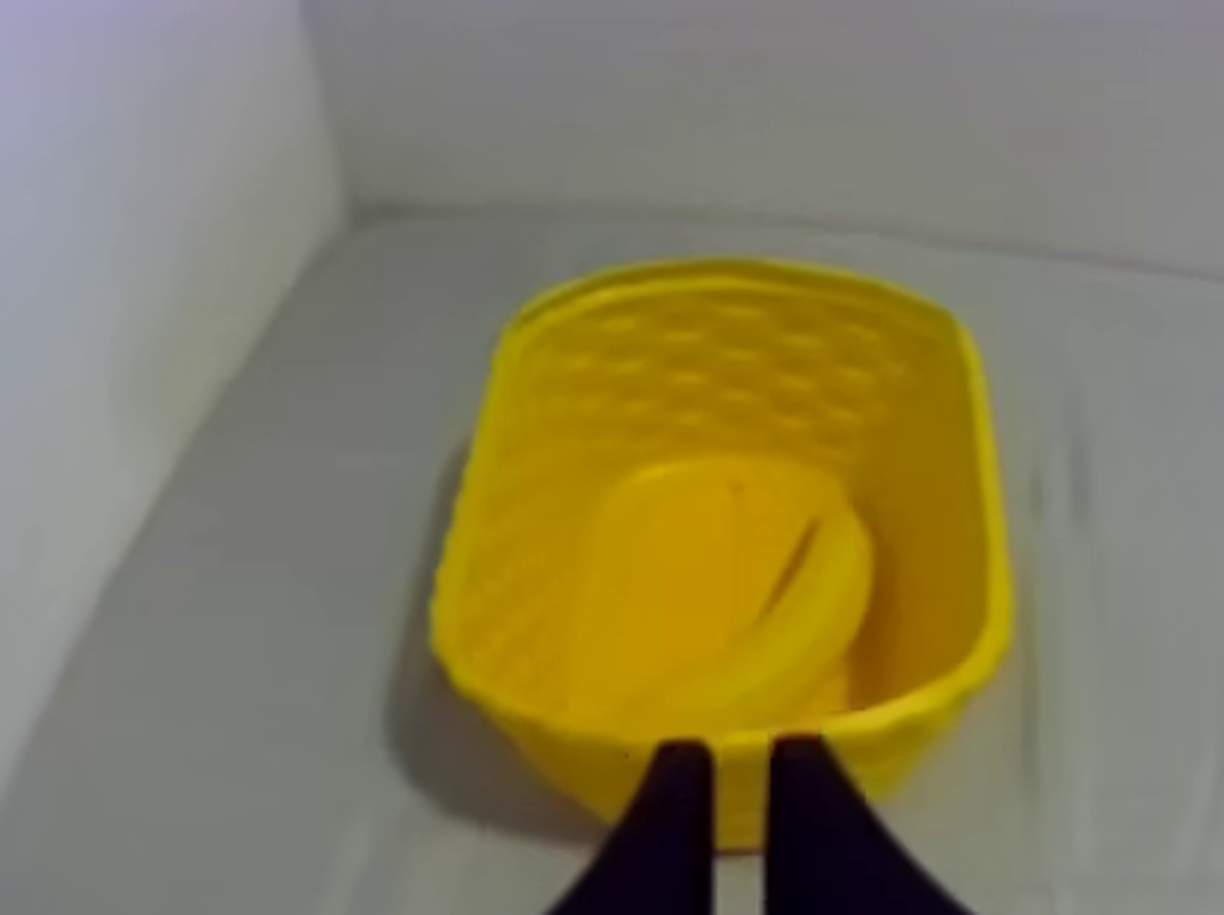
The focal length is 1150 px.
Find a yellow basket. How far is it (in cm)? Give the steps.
Location: (505, 504)
Opposite edges: (460, 477), (1008, 619)
Size in pixels = √((1008 − 460)² + (619 − 477)²) = 566 px
Real size ≈ 19.8 cm
Distance from the camera = focal length × real size ÷ size in pixels = 1150 × 19.8 ÷ 566 = 40.2 cm
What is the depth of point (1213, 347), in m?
0.599
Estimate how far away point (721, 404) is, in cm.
52.2
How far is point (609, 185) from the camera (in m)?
0.677
